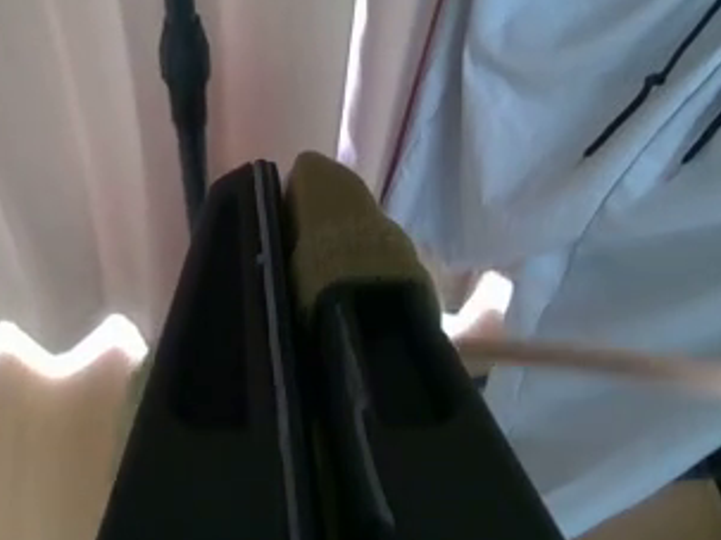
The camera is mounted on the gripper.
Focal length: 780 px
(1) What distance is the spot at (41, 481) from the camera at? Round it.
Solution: 117 centimeters
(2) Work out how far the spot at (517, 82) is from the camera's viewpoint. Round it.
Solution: 69 centimeters
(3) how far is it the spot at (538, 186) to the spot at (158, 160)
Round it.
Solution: 41 centimeters
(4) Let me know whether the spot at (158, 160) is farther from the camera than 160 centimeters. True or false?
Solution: false
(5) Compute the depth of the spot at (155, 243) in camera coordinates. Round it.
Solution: 101 centimeters
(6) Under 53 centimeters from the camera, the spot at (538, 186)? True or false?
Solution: false
